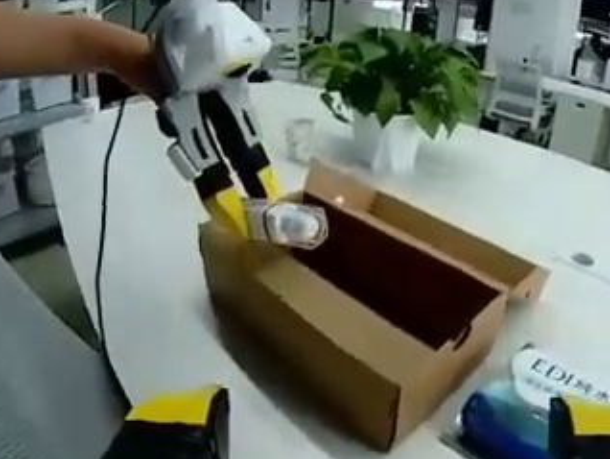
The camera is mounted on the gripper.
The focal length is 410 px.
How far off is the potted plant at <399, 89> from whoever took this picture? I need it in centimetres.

I'd estimate 72.2 centimetres.

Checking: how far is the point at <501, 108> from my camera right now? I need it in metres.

It's 3.071 metres away.

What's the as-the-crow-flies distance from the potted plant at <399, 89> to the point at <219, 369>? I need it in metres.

That's roughly 0.592 metres.

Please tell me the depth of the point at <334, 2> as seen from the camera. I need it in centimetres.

Around 564.9 centimetres.

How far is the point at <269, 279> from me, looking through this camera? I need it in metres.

The camera is 0.500 metres from the point at <269, 279>.

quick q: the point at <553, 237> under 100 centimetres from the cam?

Yes.

